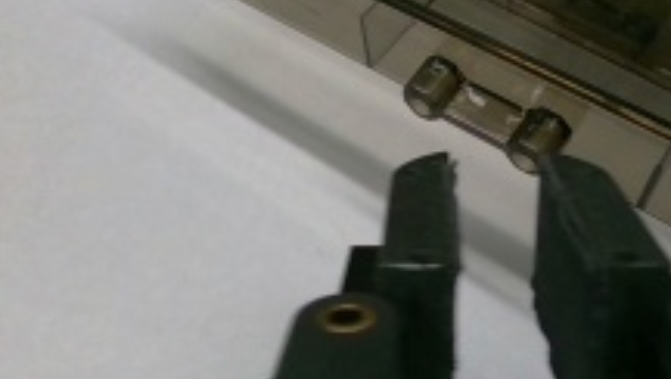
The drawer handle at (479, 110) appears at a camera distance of fourteen centimetres.
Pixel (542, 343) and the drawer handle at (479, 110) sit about six centimetres from each other.
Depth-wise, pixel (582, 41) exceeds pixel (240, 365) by four centimetres.
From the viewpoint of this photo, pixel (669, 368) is seven centimetres away.
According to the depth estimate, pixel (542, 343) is sixteen centimetres from the camera.
